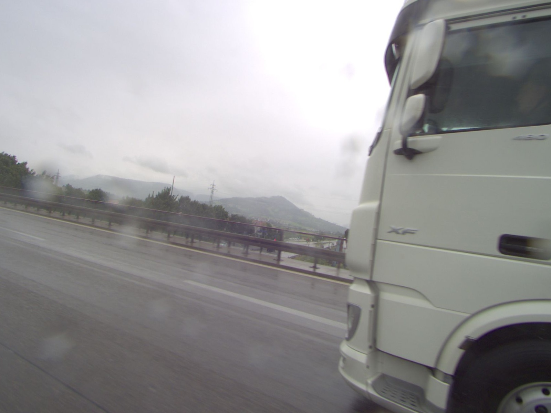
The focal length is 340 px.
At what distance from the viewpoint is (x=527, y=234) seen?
2.11 m

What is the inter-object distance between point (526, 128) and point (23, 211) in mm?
22354

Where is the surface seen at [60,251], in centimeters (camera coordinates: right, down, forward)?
(-540, 108, 816)

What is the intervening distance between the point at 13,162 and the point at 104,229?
57462mm

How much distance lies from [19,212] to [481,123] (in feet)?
71.5

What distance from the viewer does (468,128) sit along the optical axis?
2297mm

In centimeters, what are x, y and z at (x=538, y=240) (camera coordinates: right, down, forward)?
(153, 19, 208)

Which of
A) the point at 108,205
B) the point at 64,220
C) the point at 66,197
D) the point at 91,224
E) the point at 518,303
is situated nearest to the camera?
the point at 518,303

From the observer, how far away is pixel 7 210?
18109 mm

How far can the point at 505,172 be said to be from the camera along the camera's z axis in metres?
2.25

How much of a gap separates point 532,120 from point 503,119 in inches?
9.4

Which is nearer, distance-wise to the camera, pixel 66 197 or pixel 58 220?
pixel 58 220

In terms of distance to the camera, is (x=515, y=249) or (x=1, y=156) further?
(x=1, y=156)

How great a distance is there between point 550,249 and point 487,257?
1.00 ft

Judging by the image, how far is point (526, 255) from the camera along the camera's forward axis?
211 cm

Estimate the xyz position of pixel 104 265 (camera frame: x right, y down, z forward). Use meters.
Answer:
(-3.87, 1.28, 7.42)

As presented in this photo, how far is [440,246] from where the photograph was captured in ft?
7.67

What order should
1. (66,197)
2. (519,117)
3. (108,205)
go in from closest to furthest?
(519,117) → (108,205) → (66,197)

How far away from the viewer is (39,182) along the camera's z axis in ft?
164

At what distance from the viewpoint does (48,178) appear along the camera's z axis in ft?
166

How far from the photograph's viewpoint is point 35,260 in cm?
703

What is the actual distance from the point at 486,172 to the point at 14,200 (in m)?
24.8

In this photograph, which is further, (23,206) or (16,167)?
(16,167)
